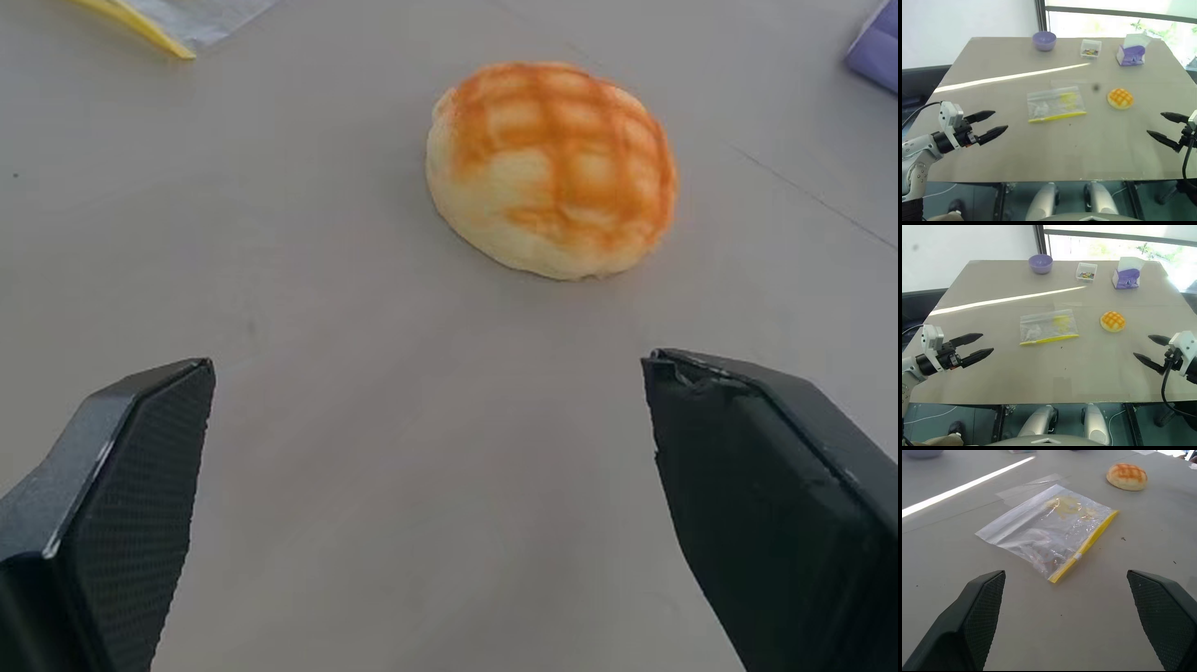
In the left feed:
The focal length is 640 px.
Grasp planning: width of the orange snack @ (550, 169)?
9.4 cm

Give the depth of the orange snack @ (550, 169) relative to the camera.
21.5 cm

